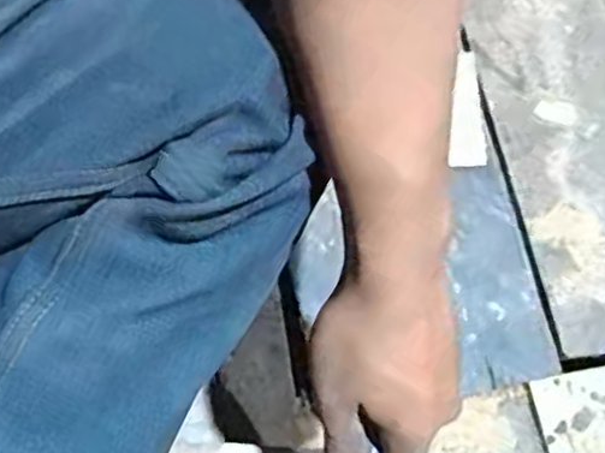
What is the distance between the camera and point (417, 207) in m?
0.36

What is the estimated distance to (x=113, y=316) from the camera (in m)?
0.36

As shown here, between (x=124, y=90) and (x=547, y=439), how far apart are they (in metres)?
0.43

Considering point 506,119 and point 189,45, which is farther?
point 506,119

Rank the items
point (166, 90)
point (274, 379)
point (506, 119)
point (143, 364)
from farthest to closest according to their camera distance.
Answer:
point (506, 119), point (274, 379), point (143, 364), point (166, 90)

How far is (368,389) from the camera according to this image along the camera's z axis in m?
0.38

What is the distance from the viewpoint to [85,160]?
0.33 m

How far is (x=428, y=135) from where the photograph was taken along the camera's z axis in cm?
35.1

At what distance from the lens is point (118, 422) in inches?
15.24

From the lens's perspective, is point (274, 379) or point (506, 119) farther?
point (506, 119)

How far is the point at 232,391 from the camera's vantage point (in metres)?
0.55

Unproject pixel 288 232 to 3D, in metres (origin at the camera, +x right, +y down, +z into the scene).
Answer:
(-0.009, 0.004, 0.389)

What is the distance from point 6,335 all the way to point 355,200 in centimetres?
18.1

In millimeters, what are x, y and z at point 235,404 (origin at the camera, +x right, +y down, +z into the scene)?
(-50, 130, 544)

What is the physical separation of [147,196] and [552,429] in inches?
15.84

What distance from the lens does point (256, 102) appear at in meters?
0.33

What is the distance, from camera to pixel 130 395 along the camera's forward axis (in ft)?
1.26

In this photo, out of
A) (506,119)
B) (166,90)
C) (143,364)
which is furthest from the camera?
(506,119)

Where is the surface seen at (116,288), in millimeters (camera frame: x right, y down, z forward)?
(-89, 30, 353)

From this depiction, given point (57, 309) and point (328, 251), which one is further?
point (328, 251)

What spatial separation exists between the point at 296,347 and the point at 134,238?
263mm

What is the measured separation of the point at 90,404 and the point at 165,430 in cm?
6.2

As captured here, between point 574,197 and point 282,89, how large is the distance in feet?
1.32
